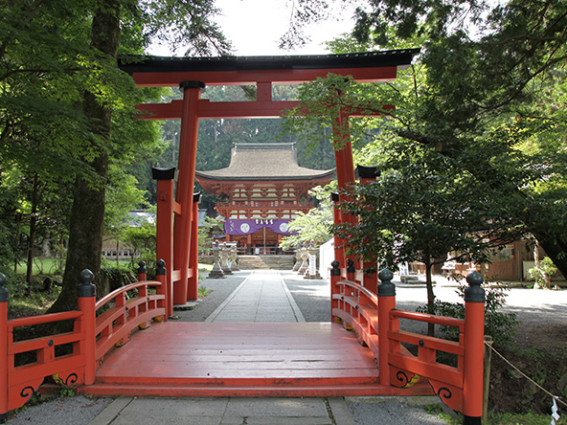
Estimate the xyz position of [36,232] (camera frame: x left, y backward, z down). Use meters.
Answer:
(5.11, -8.42, 0.41)

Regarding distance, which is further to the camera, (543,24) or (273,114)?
(273,114)

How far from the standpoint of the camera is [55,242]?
9561 mm

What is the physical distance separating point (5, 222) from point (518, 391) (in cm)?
737

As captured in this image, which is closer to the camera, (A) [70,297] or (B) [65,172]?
(B) [65,172]

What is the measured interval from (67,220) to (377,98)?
6.51 metres

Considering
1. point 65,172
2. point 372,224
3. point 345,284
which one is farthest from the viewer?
point 345,284

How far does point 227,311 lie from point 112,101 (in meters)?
4.55

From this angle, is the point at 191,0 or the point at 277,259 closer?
the point at 191,0

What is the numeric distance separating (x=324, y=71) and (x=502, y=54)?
3409mm

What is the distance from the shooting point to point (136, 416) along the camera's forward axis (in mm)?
2933

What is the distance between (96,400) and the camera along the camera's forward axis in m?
3.22

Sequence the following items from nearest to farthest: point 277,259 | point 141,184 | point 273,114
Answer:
point 273,114
point 277,259
point 141,184

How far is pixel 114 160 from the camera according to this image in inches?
350

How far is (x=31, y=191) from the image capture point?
7938 mm

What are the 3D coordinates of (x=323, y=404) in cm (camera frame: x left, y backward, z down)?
(-30, -323, 148)

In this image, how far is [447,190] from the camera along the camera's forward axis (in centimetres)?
475

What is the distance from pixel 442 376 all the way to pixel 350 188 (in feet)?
9.40

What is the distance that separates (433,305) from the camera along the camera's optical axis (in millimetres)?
4727

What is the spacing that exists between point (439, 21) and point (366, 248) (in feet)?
11.8

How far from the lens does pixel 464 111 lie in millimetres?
5778

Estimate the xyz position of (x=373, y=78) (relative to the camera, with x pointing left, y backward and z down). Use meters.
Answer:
(-1.75, -8.24, -2.61)

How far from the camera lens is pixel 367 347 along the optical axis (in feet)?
14.3
